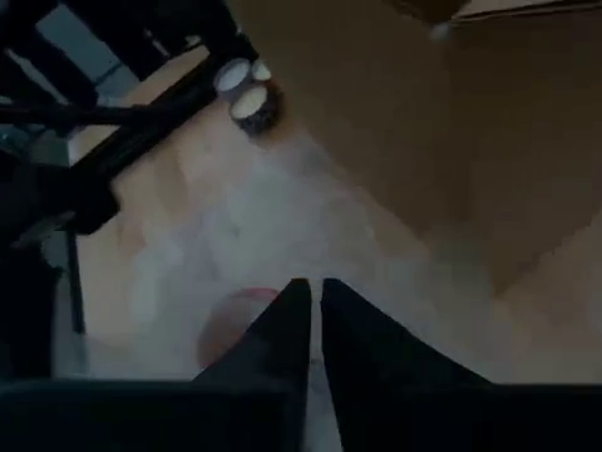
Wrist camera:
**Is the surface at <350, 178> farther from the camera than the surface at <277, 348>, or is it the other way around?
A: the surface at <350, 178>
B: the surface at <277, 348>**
A

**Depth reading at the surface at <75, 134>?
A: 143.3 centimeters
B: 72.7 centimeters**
B

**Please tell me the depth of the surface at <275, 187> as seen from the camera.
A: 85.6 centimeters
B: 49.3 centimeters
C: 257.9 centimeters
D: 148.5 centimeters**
B

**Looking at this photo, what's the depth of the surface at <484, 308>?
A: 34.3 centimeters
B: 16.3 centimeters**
A

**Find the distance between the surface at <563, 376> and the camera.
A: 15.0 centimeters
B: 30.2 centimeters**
B

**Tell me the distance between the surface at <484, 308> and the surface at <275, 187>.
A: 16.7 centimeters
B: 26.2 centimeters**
B

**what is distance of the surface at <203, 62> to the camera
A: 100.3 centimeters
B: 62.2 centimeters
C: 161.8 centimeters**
B

